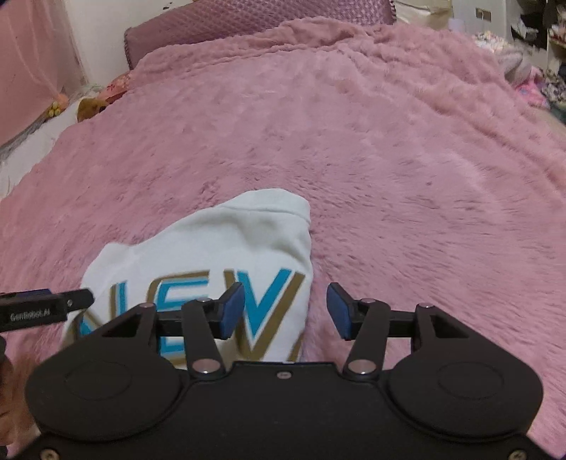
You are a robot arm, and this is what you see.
Q1. Looking at this photo, what's the depth of the purple headboard cushion at (247, 21)?
A. 1045.5 centimetres B. 137.4 centimetres C. 270.2 centimetres D. 531.5 centimetres
A1. B

Q2. Distance between the blanket at (407, 159) and the purple headboard cushion at (247, 21) please
A. 99.9 centimetres B. 175.4 centimetres
A2. B

Q3. Distance of the blanket at (407, 159) from the lens?
A. 62.5 centimetres B. 6.8 centimetres C. 29.8 centimetres D. 14.2 centimetres
A3. C

Q4. What's the depth of the point at (140, 417) in this frame?
A. 3.7 centimetres B. 5.7 centimetres
A4. A

Q5. Has the point at (428, 55) got more than 30 centimetres of space between it and the camera?
A. Yes B. No
A5. A

Q6. closest to cam between the point at (207, 161) and the point at (75, 263)?
A. the point at (75, 263) B. the point at (207, 161)
A6. A

